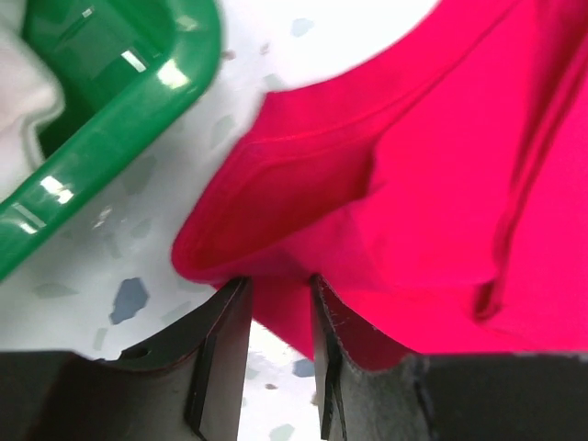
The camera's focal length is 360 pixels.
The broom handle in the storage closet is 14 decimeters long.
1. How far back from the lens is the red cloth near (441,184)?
164 millimetres
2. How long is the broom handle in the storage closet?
The broom handle is 14 decimeters long.
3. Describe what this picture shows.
A dark gripper is at a piece of red cloth on a white speckled surface, with a green container holding something white at the upper left.
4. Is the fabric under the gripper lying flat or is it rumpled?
It is rumpled, with folds and a raised edge.
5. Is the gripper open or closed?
Partly open
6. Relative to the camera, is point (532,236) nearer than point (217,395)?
No
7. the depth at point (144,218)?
142 millimetres
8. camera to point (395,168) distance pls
156 millimetres
